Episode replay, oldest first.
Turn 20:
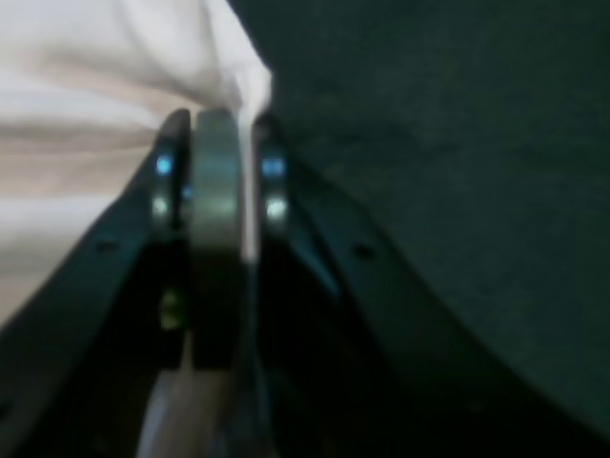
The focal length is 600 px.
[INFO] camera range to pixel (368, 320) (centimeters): 7.2
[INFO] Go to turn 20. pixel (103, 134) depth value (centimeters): 15.1
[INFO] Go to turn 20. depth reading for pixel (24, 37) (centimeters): 14.9
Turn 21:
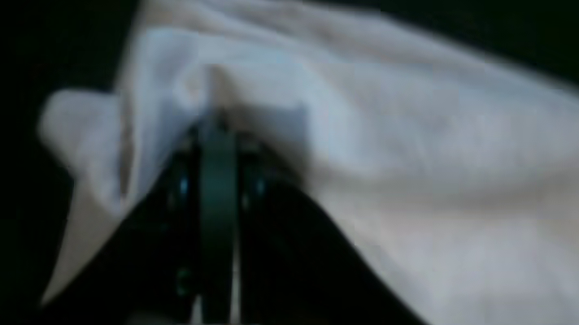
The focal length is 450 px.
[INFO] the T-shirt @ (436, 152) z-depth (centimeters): 14.2
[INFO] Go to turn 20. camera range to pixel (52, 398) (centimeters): 5.7
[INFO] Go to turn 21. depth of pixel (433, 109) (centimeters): 14.5
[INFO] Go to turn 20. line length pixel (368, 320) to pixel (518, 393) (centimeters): 1.7
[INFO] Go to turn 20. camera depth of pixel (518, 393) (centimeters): 6.4
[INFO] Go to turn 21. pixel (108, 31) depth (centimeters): 15.6
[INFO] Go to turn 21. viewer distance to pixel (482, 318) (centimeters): 14.6
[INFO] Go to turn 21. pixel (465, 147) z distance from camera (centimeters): 14.1
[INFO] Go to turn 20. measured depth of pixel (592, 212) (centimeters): 20.7
